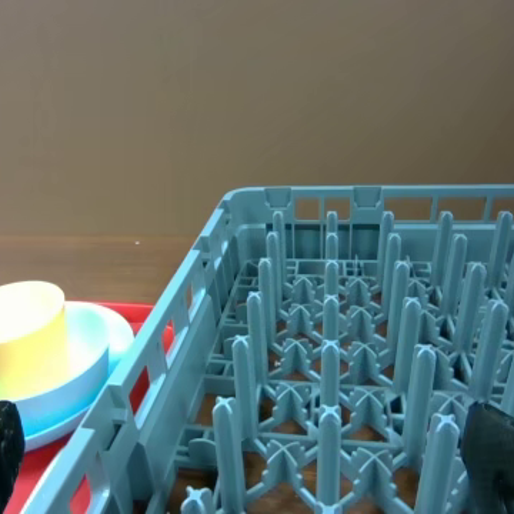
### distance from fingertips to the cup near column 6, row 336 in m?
0.258 metres away.

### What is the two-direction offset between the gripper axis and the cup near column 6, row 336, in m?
It's 0.156 metres to the left and 0.102 metres down in the gripper's frame.

